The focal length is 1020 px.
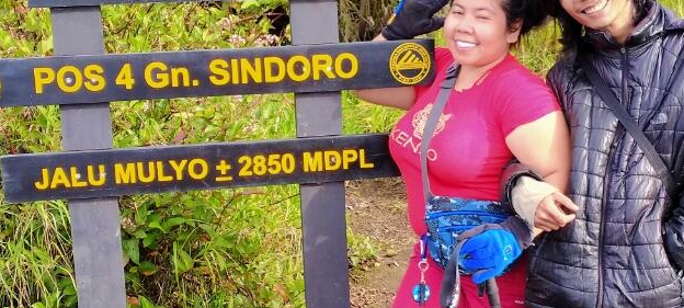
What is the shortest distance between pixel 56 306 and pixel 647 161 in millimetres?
2431

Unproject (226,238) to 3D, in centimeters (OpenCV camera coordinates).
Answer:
(-47, 34, 411)

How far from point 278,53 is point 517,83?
81 centimetres

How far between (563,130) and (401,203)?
337cm

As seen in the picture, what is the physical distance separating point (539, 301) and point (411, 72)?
0.89 meters

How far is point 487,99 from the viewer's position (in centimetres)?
288

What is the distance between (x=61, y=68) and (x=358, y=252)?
2542 mm

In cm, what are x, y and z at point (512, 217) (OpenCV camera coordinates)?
(47, 18, 282)

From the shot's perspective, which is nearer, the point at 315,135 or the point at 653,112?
the point at 653,112

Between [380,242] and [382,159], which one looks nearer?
[382,159]

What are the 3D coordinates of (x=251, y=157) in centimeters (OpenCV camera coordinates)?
(-29, 1, 331)

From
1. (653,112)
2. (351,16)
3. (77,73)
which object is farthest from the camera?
(351,16)

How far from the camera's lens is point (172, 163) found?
3277 mm

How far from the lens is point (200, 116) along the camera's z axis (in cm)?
414

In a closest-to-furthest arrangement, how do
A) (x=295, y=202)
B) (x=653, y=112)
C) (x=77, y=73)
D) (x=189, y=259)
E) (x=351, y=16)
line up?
(x=653, y=112)
(x=77, y=73)
(x=189, y=259)
(x=295, y=202)
(x=351, y=16)

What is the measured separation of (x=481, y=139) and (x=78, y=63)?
4.14 ft

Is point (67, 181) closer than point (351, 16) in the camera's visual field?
Yes

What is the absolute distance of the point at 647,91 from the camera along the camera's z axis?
2.69 meters

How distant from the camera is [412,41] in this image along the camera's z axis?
3.27 meters

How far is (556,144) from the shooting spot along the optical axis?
278 centimetres

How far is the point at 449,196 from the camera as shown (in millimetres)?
2941

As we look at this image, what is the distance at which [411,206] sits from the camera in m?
3.08

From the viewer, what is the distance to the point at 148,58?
10.4 feet
